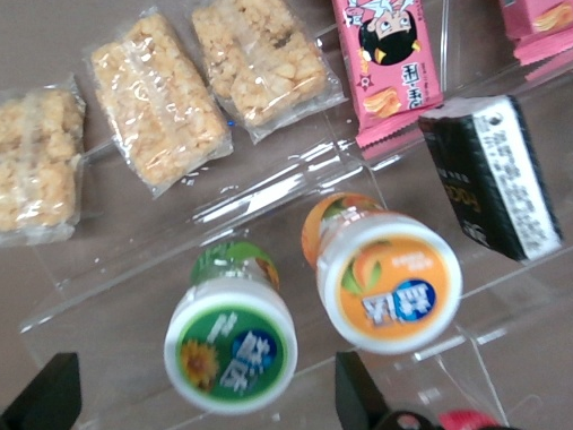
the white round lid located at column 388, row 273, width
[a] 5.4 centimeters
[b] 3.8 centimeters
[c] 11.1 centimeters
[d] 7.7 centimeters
a
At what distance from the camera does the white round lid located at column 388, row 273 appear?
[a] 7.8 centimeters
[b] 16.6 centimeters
b
